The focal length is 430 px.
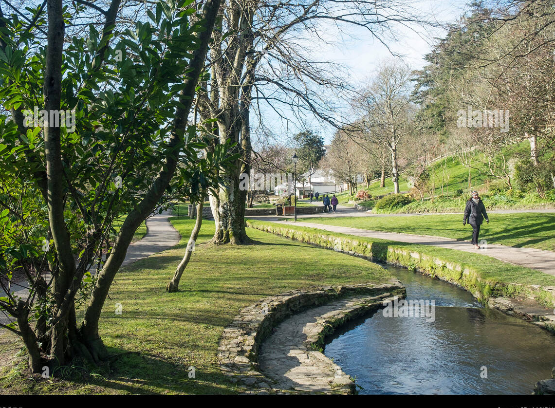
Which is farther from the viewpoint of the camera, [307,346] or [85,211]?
[307,346]

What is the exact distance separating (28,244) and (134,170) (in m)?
1.17

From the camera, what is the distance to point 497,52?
17.0 m

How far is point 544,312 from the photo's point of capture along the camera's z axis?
7293 mm

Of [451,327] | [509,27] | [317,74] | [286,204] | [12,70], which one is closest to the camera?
[12,70]

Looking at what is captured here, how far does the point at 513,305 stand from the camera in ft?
25.7

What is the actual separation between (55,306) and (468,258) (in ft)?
31.9

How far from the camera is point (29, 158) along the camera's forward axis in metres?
3.33

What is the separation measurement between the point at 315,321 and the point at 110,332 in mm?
3402

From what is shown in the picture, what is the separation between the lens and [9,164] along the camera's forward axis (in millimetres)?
3152

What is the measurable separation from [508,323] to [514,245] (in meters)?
6.75

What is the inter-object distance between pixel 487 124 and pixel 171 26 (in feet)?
53.3

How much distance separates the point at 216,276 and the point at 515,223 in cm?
1176

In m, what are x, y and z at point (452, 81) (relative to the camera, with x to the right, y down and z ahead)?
(14.09, -9.87, 35.05)

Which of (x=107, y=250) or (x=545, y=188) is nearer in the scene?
(x=107, y=250)

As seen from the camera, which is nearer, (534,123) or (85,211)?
(85,211)

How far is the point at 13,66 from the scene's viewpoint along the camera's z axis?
10.0 feet

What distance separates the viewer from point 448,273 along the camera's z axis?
10643 millimetres

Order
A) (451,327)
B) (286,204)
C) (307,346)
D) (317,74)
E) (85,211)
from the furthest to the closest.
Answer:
(286,204)
(317,74)
(451,327)
(307,346)
(85,211)

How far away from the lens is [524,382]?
5.19m

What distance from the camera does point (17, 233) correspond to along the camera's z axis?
11.5ft

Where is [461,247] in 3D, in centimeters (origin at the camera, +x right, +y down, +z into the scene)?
(563, 133, 1329)
